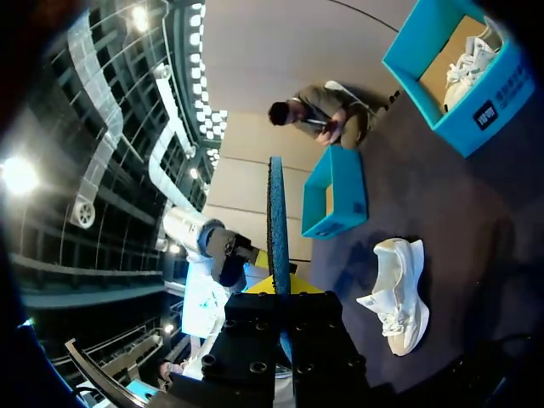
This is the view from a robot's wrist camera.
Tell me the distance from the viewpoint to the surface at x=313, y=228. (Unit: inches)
Estimated at 29.1in.
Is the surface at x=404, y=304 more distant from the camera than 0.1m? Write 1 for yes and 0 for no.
1
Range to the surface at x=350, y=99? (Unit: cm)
Roughly 120.4cm.
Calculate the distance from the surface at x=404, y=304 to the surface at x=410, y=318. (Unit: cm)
Roughly 4.3cm in a straight line.
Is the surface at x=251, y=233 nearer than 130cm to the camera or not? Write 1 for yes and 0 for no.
0
